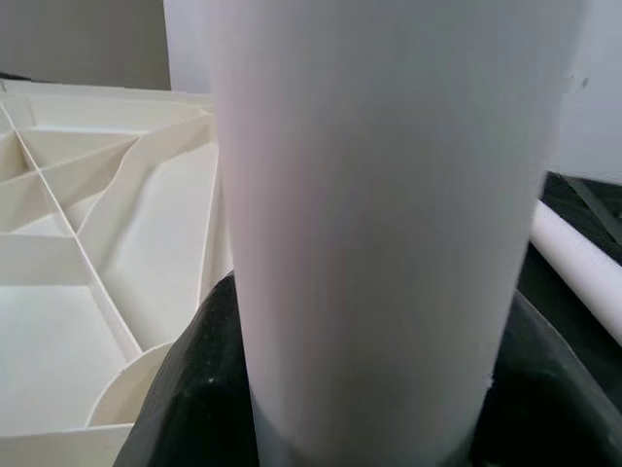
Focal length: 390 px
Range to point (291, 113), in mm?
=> Relative to the camera, point (291, 113) sits at a depth of 43 mm.
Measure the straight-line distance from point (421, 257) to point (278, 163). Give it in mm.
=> Straight-line distance, point (421, 257) to point (278, 163): 21 mm.
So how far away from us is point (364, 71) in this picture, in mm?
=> Measured from the camera, point (364, 71) is 39 mm away.
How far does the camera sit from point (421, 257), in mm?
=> Seen from the camera, point (421, 257) lies at a depth of 48 mm.
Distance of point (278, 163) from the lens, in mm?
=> The estimated depth of point (278, 163) from the camera is 46 mm.
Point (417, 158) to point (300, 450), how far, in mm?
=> The distance from point (417, 158) to point (300, 450) is 44 mm.
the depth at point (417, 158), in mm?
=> Measured from the camera, point (417, 158) is 42 mm away.
